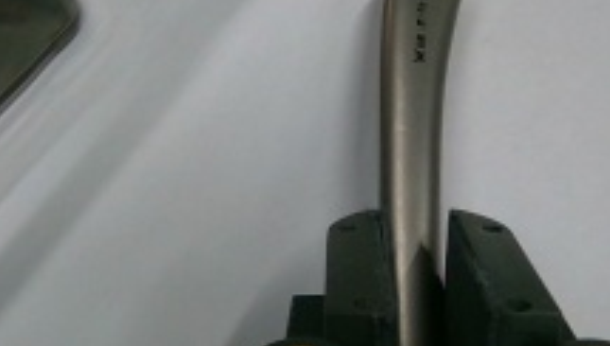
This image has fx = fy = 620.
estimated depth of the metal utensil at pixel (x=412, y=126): 4 inches
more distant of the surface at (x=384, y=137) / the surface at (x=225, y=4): the surface at (x=225, y=4)
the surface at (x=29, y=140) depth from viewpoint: 6 inches
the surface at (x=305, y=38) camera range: 6 inches
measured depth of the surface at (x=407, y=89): 5 inches
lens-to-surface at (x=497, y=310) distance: 3 inches
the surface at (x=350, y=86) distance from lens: 6 inches
